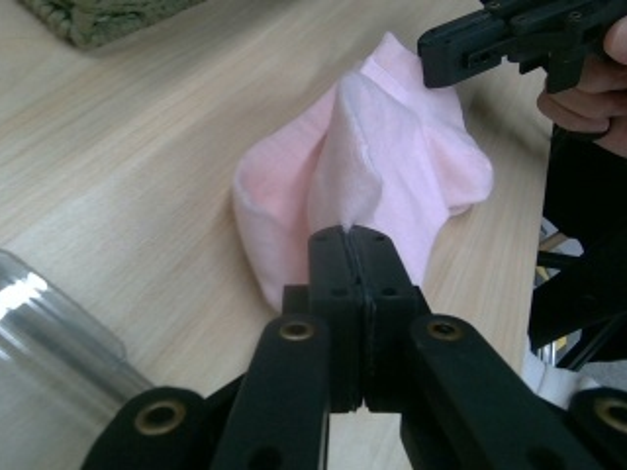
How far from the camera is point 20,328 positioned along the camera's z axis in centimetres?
10.3

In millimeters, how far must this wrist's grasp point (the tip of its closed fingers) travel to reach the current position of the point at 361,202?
26

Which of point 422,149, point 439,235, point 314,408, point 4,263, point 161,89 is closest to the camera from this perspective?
point 314,408

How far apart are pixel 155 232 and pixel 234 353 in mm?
46

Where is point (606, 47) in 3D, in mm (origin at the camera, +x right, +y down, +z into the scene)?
(138, -88, 201)

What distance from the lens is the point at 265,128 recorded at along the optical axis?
0.597ft

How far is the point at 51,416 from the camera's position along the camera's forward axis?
0.10 meters

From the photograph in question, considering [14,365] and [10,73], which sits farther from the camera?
[10,73]

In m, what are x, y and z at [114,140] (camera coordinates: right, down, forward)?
(-0.067, -0.032, 0.141)

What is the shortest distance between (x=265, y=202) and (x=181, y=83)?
0.06 metres

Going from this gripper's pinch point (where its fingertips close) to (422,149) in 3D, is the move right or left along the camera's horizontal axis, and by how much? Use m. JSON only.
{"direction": "right", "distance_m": 0.041}

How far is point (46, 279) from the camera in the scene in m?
0.11

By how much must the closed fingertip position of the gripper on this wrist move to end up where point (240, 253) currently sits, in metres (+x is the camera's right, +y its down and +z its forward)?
(-0.033, -0.001, 0.032)

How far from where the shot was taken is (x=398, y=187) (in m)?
0.17

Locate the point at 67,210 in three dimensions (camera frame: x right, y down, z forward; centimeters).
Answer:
(-7.2, -0.7, 12.3)

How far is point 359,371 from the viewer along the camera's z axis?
80mm

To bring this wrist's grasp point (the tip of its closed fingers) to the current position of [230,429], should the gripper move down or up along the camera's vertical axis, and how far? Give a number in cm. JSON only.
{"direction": "down", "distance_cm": 1.7}

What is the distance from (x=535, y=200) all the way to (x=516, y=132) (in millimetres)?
64

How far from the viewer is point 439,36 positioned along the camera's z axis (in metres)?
0.21

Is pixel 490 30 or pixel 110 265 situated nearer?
pixel 110 265

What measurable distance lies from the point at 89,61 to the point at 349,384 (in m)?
0.14

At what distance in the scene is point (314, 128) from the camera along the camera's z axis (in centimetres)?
17.8

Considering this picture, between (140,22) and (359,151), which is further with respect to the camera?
(140,22)

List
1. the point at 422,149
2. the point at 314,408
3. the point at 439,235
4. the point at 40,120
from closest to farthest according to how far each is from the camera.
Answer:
the point at 314,408
the point at 40,120
the point at 422,149
the point at 439,235

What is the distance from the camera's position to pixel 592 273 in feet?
1.40

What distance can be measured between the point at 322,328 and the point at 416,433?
0.02 meters

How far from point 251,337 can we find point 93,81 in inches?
4.12
